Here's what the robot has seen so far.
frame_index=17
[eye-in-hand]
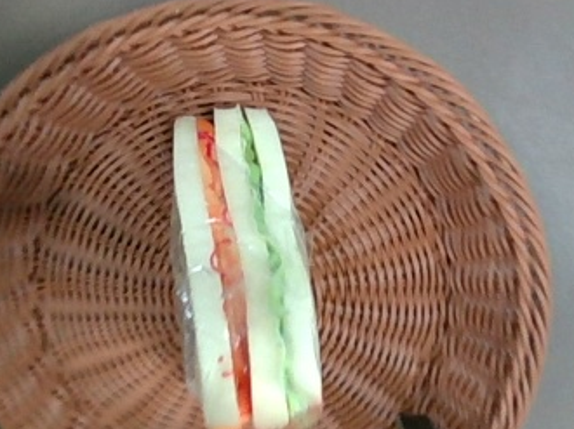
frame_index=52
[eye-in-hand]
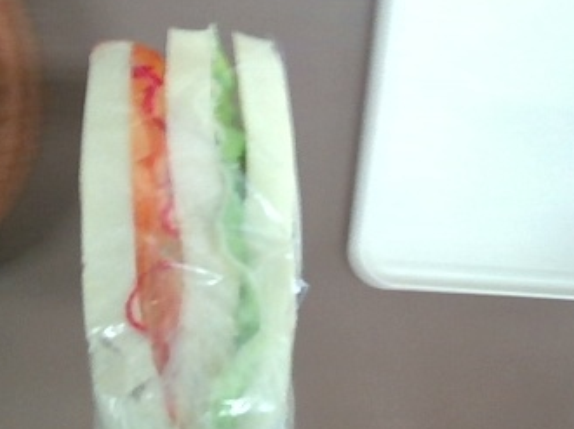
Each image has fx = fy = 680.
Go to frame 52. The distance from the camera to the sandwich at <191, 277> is 12.7 centimetres.
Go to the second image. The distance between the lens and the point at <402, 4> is 45.5 centimetres.
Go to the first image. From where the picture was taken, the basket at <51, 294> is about 35.5 centimetres away.
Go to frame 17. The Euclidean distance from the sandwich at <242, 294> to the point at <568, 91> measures 21.2 centimetres.
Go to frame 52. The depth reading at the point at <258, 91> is 13.9 centimetres.
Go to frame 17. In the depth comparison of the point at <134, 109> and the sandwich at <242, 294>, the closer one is the sandwich at <242, 294>.
